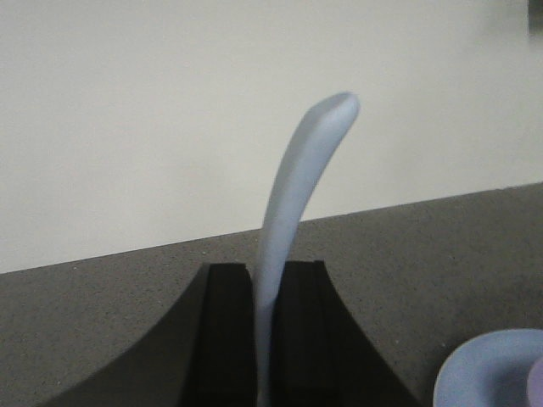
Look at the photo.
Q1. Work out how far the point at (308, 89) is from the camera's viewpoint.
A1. approx. 0.572 m

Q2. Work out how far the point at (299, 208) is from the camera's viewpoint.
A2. approx. 0.091 m

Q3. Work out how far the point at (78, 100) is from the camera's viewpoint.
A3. approx. 0.517 m

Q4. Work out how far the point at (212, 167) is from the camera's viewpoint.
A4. approx. 0.594 m

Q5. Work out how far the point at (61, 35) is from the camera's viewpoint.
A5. approx. 0.483 m

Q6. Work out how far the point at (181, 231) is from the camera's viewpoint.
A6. approx. 0.630 m

